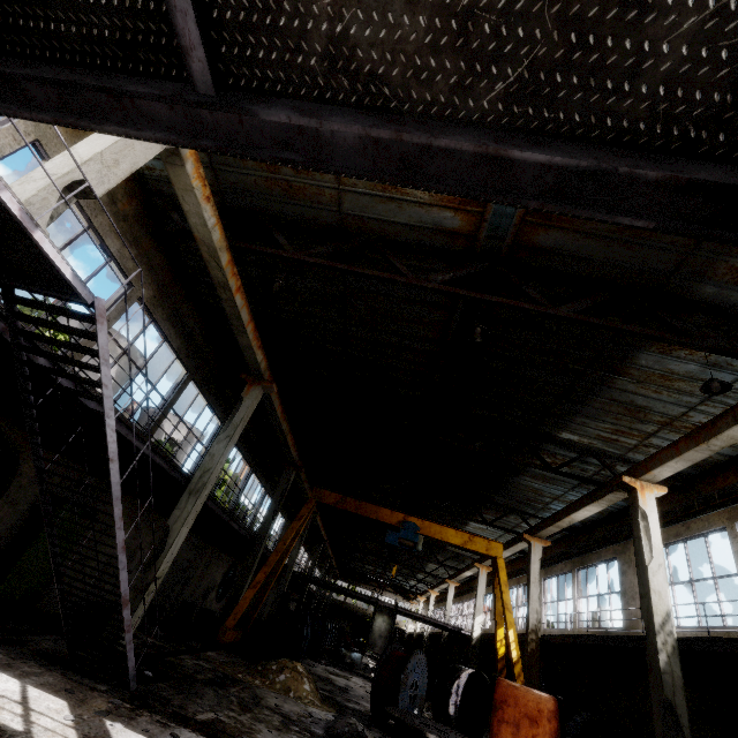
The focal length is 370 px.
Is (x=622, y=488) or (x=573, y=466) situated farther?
(x=573, y=466)

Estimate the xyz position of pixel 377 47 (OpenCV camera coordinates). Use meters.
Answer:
(0.04, -1.39, 1.59)

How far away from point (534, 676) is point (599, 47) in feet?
63.7

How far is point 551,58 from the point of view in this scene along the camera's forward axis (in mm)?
1463

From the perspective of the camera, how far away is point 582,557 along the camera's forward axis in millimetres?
18391

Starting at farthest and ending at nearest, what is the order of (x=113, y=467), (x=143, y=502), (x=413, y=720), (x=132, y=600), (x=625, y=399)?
1. (x=143, y=502)
2. (x=625, y=399)
3. (x=132, y=600)
4. (x=413, y=720)
5. (x=113, y=467)

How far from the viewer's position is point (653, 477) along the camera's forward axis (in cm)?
1057

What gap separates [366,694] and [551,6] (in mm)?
20696

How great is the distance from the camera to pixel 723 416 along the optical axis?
27.5 feet

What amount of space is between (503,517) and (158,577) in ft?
54.0

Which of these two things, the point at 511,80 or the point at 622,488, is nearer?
the point at 511,80

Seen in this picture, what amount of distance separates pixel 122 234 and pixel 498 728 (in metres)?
12.1

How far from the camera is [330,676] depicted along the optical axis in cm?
1706

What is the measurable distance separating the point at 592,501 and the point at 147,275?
16.1 m

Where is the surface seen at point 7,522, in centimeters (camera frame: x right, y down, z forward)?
(-814, 347, 831)

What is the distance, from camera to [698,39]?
51.8 inches

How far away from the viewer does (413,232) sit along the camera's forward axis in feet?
28.5

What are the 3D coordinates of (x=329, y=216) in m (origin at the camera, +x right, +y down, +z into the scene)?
(-0.96, -3.70, 8.93)

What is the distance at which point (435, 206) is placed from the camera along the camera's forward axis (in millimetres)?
8047

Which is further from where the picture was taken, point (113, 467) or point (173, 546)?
point (173, 546)

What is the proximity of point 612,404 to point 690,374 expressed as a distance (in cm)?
216

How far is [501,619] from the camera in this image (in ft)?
52.2

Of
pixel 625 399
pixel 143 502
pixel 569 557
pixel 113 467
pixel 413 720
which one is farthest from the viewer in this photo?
pixel 569 557
